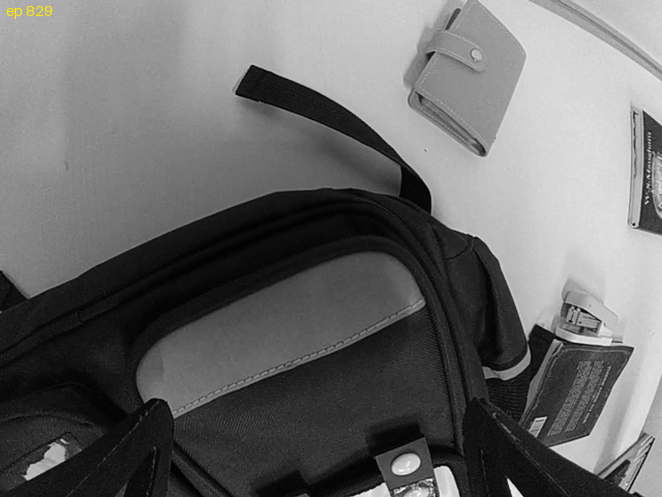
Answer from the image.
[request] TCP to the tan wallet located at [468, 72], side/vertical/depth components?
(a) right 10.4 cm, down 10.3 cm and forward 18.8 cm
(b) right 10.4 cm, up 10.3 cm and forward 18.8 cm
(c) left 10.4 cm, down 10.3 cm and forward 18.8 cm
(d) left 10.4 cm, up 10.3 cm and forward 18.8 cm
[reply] b
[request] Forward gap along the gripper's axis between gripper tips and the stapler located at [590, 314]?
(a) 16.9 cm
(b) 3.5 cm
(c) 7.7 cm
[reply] a
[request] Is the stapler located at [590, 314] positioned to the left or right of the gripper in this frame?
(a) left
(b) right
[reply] b
